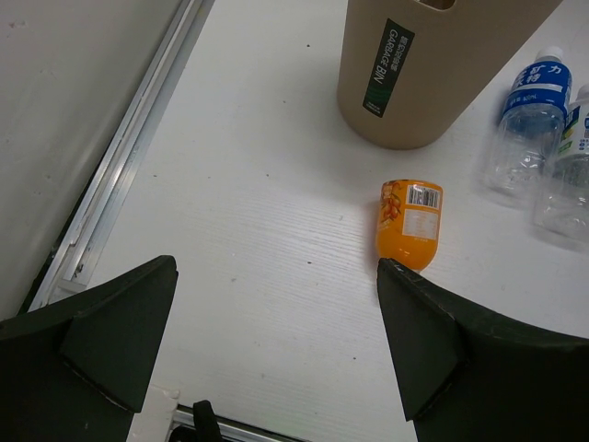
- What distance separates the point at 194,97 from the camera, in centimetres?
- ~47.8 centimetres
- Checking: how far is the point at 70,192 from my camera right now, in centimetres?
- ~45.8 centimetres
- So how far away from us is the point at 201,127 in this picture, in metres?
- ~0.463 metres
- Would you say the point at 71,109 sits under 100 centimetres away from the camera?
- yes
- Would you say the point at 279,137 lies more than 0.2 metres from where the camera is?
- yes
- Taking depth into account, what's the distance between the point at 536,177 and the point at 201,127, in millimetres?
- ~425 millimetres
